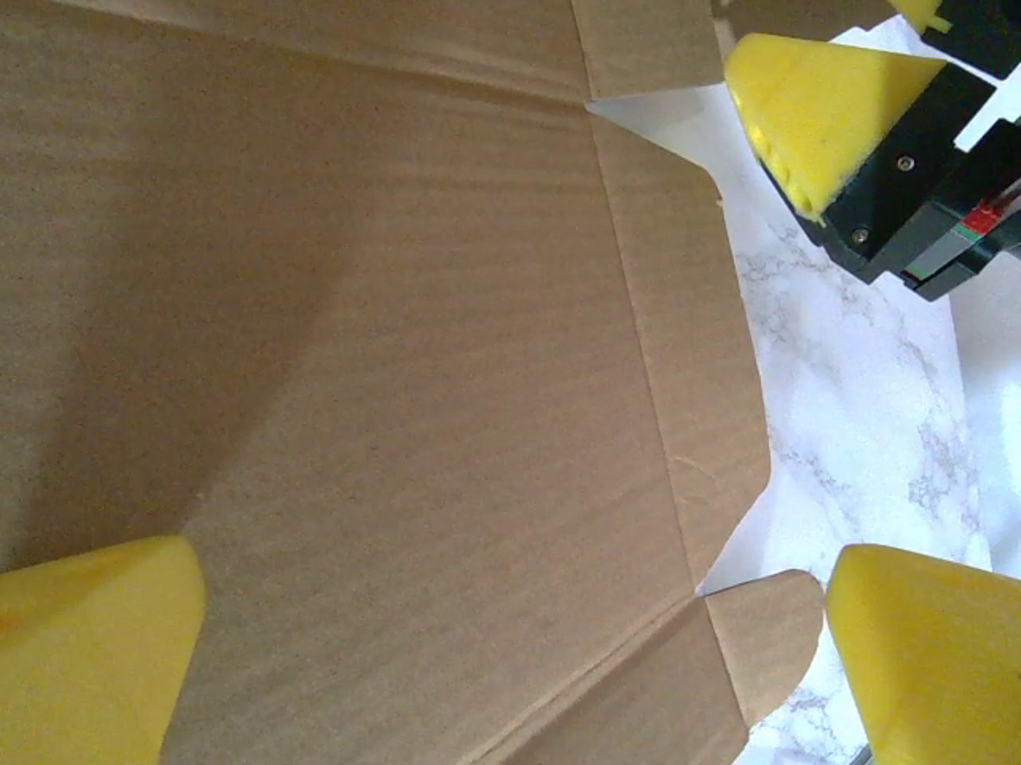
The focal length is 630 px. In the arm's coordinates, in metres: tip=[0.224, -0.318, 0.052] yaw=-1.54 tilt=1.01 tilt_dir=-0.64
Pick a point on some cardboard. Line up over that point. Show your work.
Cardboard: at (367, 319)
Going straight down, the gripper lands at: (368, 557)
Gap right in the picture ≈ -0.006 m
Gap up in the picture ≈ 0.048 m
Picture right, in the arm's axes = (cos(yaw), sin(yaw)) = (cos(-1.54), sin(-1.54)) = (0.031, -1.000)
Picture up, in the arm's axes = (-sin(yaw), cos(yaw)) = (1.000, 0.031)
Move = gap right × picture right + gap up × picture up = -0.006 × (0.031, -1.000) + 0.048 × (1.000, 0.031) = (0.048, 0.007) m
New position = tip + move = (0.224, -0.318) + (0.048, 0.007) = (0.272, -0.311) m
Distance to move = √(0.048² + 0.007²) = 0.049 m
Already lined up (within 0.02 m)? 0.049 ≥ 0.02, so no
